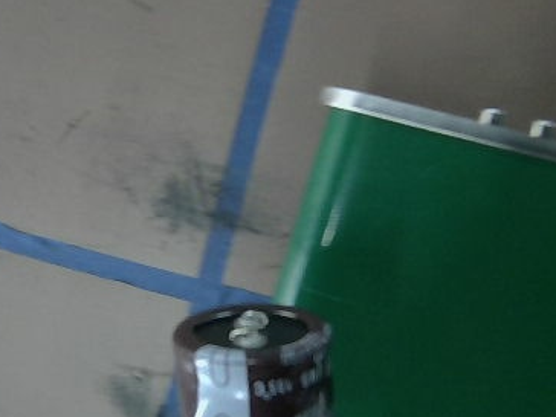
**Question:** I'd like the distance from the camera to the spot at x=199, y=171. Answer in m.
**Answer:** About 0.277 meters.

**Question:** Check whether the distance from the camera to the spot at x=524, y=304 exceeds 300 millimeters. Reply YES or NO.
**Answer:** NO

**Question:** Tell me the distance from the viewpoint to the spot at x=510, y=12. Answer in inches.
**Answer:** I'd say 10.4 inches.

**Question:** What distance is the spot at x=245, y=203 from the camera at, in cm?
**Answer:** Estimated at 27.7 centimeters.

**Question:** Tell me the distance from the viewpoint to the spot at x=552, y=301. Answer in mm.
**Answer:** About 201 millimeters from the camera.

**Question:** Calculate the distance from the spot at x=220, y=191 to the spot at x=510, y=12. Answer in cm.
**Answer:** About 12.2 centimeters apart.

